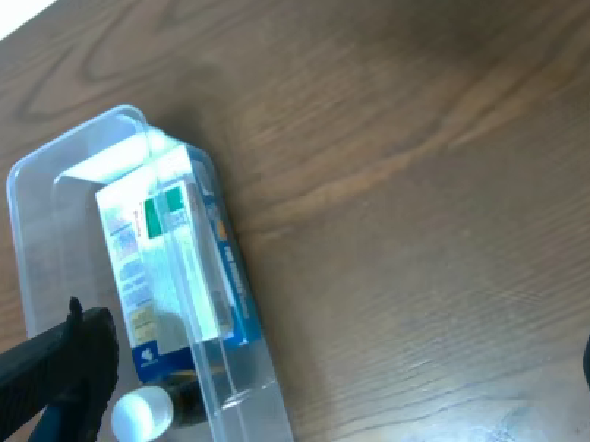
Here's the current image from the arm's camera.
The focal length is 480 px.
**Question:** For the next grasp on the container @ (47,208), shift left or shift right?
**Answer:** left

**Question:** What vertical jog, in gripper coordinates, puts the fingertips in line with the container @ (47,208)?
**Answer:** down by 0.109 m

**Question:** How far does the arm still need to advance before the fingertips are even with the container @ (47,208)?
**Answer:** roughly 0.259 m

